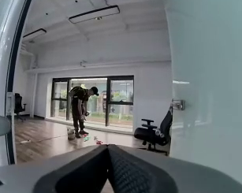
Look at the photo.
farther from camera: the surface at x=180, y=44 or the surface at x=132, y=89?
The surface at x=132, y=89.
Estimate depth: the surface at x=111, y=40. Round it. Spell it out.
Three hundred sixty-nine centimetres.
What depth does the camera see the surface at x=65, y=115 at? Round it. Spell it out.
Four hundred sixty-four centimetres.
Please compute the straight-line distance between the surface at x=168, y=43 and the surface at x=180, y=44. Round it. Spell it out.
Two hundred seventy centimetres.
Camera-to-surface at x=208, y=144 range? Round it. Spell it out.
Fifty-six centimetres.
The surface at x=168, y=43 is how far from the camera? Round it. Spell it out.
Three hundred nineteen centimetres.
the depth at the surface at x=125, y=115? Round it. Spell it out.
Four hundred centimetres.
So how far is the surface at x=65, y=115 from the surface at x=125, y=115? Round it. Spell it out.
Two hundred sixty centimetres.
